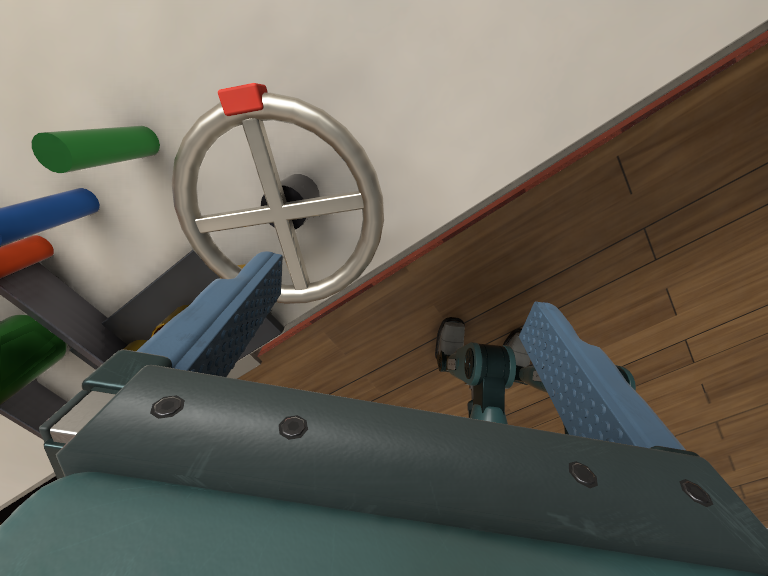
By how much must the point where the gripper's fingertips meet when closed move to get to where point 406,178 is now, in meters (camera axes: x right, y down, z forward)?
(0.010, -0.101, 0.148)

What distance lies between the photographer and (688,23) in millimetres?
245

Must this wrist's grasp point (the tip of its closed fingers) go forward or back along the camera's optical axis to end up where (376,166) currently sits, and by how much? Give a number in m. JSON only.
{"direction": "forward", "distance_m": 0.144}

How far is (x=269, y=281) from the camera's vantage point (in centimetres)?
13.1

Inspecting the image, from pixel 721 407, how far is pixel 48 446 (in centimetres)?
204.7

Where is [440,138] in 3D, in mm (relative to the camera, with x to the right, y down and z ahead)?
(47, -125, 285)

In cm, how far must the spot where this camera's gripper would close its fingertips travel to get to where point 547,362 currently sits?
6.2

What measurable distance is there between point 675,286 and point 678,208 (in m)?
0.284

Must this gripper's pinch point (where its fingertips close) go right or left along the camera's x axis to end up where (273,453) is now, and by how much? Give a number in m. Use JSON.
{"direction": "left", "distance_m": 0.027}

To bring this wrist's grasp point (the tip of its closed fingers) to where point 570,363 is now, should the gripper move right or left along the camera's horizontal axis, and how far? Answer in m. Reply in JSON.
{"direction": "right", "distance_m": 0.054}

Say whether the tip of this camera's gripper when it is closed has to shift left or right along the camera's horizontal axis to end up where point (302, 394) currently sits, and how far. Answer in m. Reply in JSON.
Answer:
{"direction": "left", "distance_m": 0.025}

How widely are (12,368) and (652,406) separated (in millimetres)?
1889

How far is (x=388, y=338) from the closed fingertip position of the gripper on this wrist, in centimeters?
116.5

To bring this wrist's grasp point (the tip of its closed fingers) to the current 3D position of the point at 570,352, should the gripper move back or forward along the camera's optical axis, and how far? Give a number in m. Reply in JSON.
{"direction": "back", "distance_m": 0.034}

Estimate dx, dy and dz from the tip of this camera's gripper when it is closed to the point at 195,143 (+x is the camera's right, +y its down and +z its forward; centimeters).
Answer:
(-13.5, -10.0, 7.4)

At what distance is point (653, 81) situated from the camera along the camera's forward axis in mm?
262

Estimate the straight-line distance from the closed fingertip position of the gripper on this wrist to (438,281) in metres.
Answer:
1.046

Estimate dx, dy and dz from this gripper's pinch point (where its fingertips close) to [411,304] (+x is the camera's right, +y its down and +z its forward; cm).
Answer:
(8.9, 5.5, 107.6)

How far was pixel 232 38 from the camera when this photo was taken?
257 millimetres

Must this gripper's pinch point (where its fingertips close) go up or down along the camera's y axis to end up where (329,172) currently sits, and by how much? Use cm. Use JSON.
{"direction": "up", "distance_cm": 10.6}
